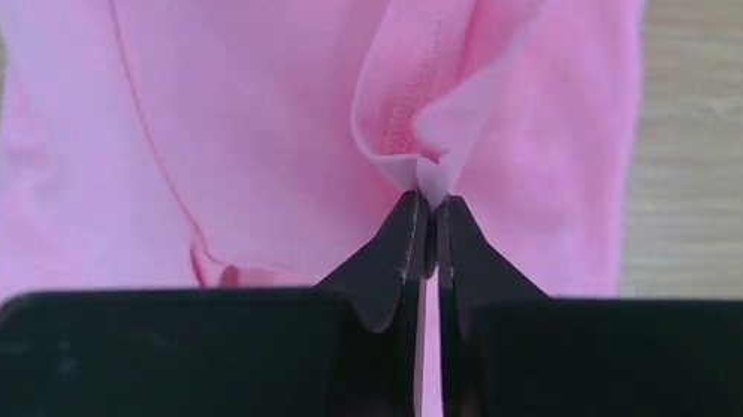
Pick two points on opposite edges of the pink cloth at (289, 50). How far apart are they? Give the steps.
Physical span ≈ 21.1 cm
Endpoints: (8, 50), (639, 50)
Span in the image = 639 - 8 = 631 px
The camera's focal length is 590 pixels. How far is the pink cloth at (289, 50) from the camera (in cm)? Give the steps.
Distance from the camera = focal length × physical span / span in the image = 590 × 21.1 / 631 = 19.7 cm
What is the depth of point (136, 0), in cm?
18.3
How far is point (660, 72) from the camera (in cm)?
22.2
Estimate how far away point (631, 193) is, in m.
0.226
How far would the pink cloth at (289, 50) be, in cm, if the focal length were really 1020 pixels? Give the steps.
Distance from the camera = focal length × physical span / span in the image = 1020 × 21.1 / 631 = 34.1 cm
